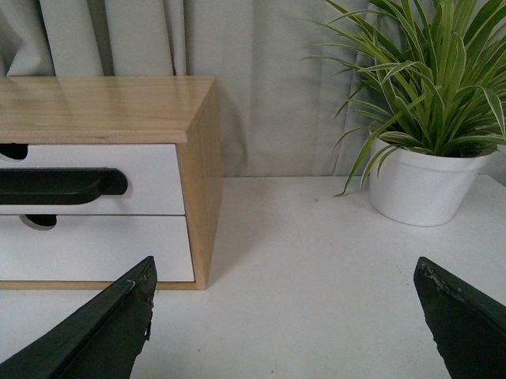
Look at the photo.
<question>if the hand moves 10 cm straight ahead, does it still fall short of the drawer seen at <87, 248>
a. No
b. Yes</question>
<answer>b</answer>
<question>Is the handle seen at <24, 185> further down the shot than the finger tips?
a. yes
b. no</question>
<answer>b</answer>
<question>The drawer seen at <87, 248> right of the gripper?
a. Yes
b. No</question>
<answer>b</answer>
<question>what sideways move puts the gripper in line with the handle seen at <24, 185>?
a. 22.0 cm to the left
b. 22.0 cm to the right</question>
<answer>a</answer>
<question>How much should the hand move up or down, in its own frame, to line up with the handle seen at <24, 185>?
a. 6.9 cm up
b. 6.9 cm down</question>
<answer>b</answer>
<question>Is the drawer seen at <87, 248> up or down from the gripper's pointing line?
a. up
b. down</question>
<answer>b</answer>
